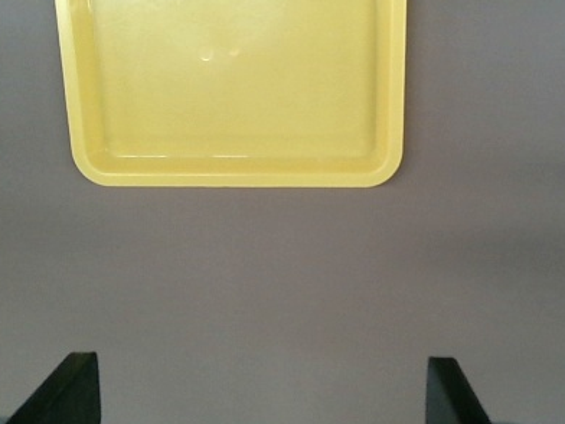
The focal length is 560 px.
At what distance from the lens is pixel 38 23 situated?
55.8 cm

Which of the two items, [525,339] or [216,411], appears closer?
[525,339]

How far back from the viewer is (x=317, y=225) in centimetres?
59.5

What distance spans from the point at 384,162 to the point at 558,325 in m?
0.269

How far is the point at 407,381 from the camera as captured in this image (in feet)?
2.106

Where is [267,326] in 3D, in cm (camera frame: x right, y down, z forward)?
(-1.6, 12.7, 63.9)

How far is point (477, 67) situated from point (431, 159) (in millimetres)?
101

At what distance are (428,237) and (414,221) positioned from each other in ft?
0.077

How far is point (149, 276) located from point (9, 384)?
0.771 ft

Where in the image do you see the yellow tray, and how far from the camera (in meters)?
(229,48), 0.546 meters

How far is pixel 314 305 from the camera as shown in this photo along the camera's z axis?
624 mm

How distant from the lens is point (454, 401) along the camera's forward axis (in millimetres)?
125

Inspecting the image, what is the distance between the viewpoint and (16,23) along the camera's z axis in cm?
56.1

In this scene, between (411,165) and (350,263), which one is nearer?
(411,165)

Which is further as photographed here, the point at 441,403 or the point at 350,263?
the point at 350,263

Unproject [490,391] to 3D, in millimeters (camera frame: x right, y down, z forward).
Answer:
(235, 201, 635)

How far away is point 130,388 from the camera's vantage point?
0.684 m

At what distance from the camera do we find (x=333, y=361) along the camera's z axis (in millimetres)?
644
